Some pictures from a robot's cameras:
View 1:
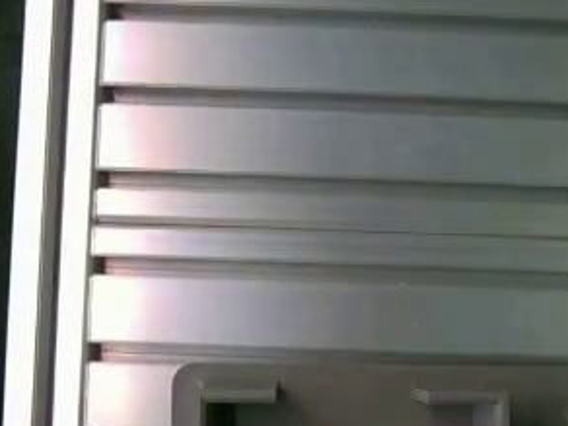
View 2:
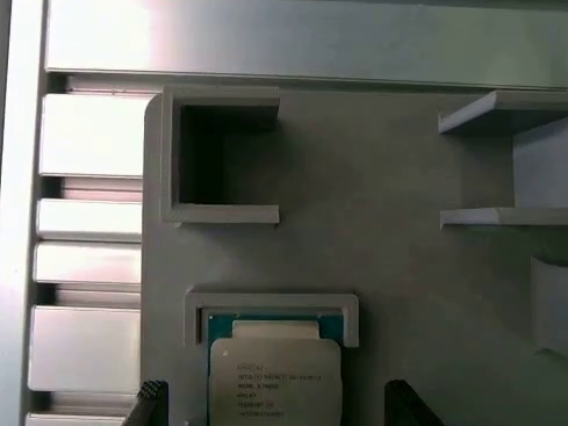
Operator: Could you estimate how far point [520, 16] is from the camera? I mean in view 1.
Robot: 37.0 centimetres.
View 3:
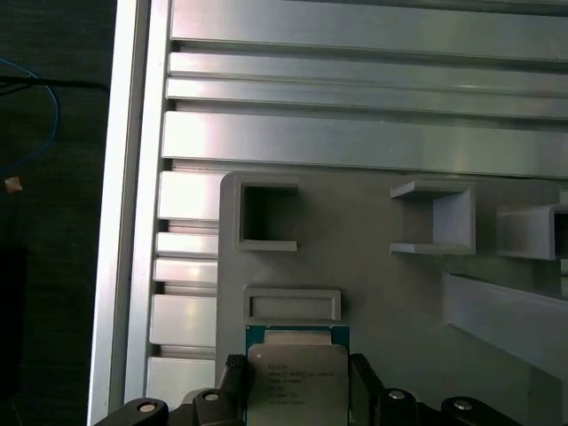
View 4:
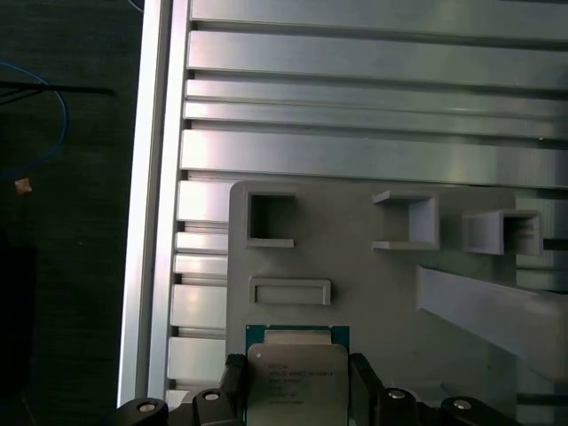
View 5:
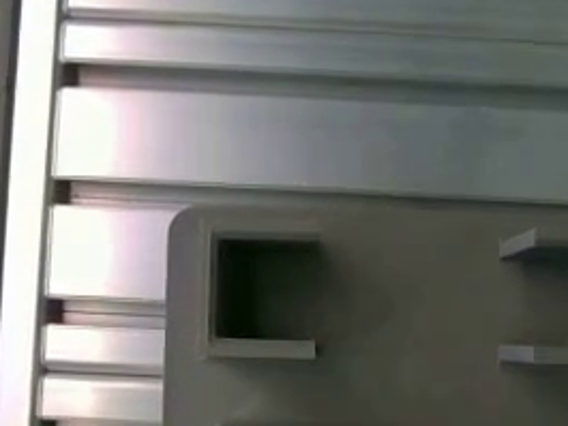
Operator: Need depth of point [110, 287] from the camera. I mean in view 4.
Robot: 109.4 centimetres.
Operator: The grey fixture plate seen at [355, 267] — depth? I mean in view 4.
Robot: 26.1 centimetres.
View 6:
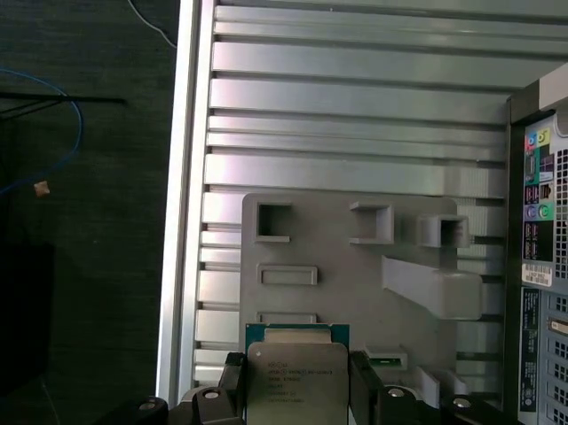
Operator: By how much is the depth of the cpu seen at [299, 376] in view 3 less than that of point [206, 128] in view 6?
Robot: 22.4 centimetres.
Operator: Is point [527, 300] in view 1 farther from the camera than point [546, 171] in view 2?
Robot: Yes.
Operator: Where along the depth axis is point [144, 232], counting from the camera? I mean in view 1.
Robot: 35.8 centimetres.
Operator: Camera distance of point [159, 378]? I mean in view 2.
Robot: 16.2 centimetres.
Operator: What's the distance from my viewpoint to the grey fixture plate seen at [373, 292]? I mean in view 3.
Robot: 21.9 centimetres.
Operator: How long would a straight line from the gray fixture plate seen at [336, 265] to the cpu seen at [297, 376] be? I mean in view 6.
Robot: 21.0 centimetres.
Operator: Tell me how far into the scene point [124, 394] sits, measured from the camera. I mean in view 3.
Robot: 22.5 centimetres.
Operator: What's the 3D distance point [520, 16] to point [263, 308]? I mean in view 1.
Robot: 18.2 centimetres.
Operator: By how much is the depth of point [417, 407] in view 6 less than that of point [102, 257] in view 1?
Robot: 25.7 centimetres.
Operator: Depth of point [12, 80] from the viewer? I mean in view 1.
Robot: 126.1 centimetres.
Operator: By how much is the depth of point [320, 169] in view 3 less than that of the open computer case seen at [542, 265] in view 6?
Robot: 8.7 centimetres.
